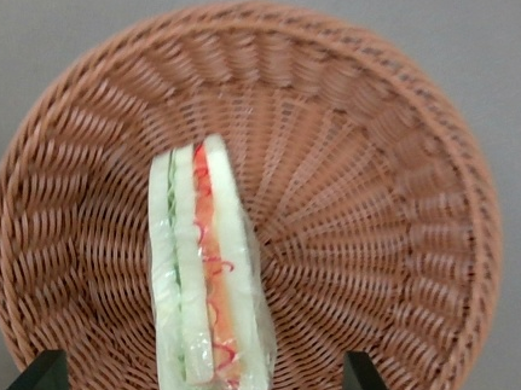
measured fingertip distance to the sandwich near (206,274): 66 millimetres.
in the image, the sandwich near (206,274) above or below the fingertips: Above.
